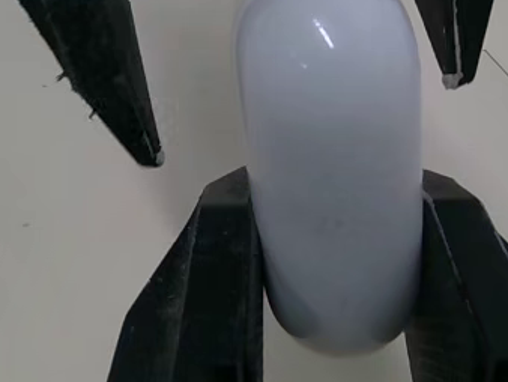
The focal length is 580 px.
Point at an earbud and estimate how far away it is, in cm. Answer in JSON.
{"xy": [326, 54], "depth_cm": 6.5}
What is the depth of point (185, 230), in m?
0.074
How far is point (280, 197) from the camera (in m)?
0.070
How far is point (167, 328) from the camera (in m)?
0.063
